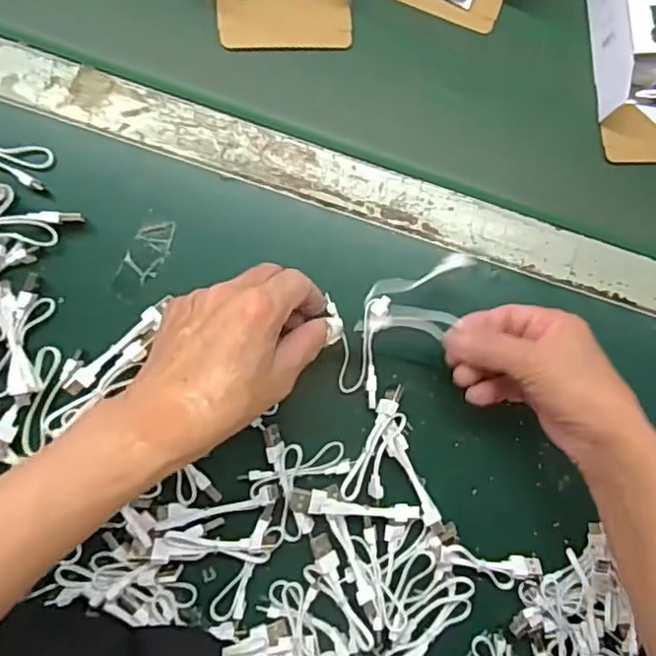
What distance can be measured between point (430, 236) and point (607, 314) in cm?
14.4

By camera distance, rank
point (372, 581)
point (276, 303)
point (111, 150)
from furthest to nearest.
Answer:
point (111, 150)
point (372, 581)
point (276, 303)

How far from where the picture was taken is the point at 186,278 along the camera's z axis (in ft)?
1.40

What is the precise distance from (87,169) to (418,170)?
22.3cm

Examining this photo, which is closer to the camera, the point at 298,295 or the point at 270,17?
the point at 298,295

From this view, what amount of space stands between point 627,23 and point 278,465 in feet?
1.30

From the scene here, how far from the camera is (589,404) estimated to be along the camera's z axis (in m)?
0.31

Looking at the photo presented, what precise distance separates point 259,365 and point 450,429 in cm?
15.7

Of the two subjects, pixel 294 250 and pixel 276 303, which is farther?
pixel 294 250

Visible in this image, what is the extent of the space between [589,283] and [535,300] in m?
0.05

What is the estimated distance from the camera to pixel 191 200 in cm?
42.5

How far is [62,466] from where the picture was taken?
299 millimetres

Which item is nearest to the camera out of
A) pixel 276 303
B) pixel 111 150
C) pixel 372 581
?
pixel 276 303

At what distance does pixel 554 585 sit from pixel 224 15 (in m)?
0.46

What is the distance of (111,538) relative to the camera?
1.334 ft

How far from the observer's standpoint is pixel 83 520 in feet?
0.99

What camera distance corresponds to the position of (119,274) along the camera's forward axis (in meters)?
0.43

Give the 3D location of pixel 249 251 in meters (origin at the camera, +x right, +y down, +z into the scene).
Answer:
(-0.049, -0.054, 0.429)

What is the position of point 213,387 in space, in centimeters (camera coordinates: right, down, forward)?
(-5.2, 2.8, 31.2)

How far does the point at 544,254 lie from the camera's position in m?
0.42

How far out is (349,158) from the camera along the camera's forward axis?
432mm

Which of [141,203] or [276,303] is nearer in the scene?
[276,303]

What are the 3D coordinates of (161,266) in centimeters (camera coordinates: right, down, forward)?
(-10.5, -4.3, 42.5)
